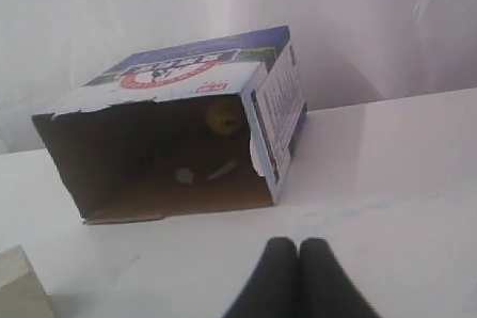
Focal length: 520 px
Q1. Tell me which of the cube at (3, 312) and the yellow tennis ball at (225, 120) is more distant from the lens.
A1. The yellow tennis ball.

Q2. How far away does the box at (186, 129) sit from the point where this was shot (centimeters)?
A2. 78.6 centimeters.

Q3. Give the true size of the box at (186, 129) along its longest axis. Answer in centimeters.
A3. 32.6 centimeters.

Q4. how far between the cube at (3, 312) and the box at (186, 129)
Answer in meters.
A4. 0.388 meters.

